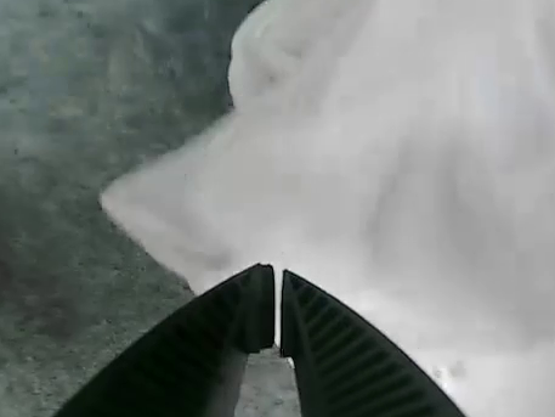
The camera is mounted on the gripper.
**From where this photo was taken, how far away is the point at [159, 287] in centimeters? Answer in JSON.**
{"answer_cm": 19.1}

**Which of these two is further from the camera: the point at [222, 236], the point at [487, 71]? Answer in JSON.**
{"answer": "point at [222, 236]"}

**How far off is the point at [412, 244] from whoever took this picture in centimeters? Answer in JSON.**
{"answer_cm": 16.0}

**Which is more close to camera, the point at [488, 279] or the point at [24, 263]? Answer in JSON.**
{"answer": "point at [488, 279]"}

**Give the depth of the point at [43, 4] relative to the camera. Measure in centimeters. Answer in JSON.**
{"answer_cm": 14.3}

